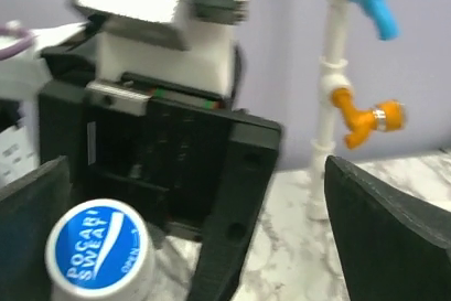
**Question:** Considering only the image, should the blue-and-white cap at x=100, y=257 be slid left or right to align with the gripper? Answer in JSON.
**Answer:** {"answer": "right"}

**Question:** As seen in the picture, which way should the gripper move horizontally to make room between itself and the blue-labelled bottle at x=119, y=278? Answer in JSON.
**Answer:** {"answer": "right"}

